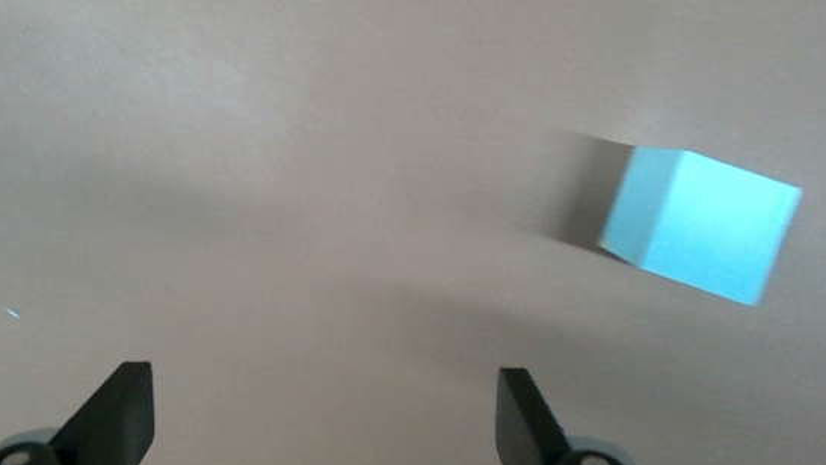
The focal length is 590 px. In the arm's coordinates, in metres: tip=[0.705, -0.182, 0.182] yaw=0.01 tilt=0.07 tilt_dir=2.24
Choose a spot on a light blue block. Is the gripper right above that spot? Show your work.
Light blue block: at (698, 221)
Going straight down, the gripper lands at: (359, 269)
Error right in the picture ≈ 0.167 m
Error up in the picture ≈ 0.033 m
Picture right, in the arm's axes = (cos(yaw), sin(yaw)) = (cos(0.01), sin(0.01)) = (1.000, 0.010)
Picture up, in the arm's axes = (-sin(yaw), cos(yaw)) = (-0.010, 1.000)
Move = error right × picture right + error up × picture up = 0.167 × (1.000, 0.010) + 0.033 × (-0.010, 1.000) = (0.167, 0.035) m
Goal = tip + move = (0.705, -0.182) + (0.167, 0.035) = (0.872, -0.147) m
Length of the move = √(0.167² + 0.035²) = 0.171 m
Lined up (within 0.02 m)? 0.171 ≥ 0.02, so no
